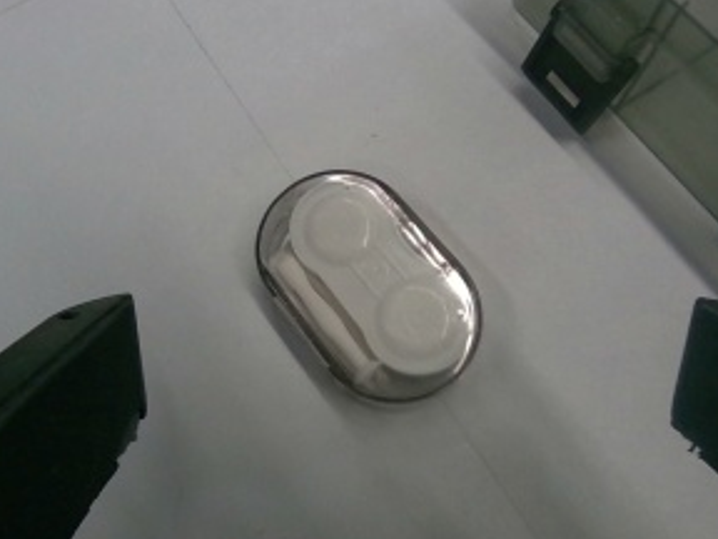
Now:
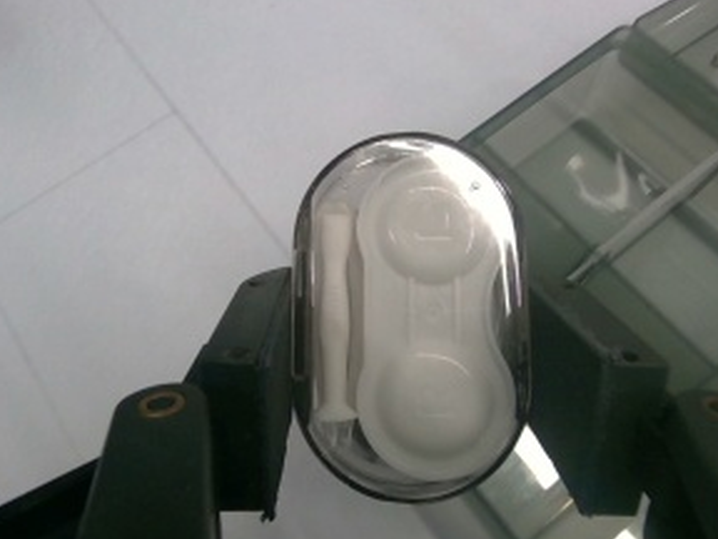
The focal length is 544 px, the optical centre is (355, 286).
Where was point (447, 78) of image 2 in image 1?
out of view
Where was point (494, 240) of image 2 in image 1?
moved
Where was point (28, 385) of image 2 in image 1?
[204, 70]
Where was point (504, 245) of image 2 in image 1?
moved
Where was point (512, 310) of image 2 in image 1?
moved
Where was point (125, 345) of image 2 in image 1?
[304, 37]
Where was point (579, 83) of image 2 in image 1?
out of view
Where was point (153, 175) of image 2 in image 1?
out of view
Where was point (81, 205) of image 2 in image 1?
out of view
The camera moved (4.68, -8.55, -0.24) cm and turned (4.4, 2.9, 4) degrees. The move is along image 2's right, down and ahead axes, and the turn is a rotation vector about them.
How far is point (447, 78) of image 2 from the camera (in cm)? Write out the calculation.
In image 1: out of view, so can't triangulate
Estimated depth ≈ 21.5 cm
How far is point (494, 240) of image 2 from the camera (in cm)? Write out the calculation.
In image 1: it moved, so can't triangulate
Estimated depth ≈ 8.0 cm
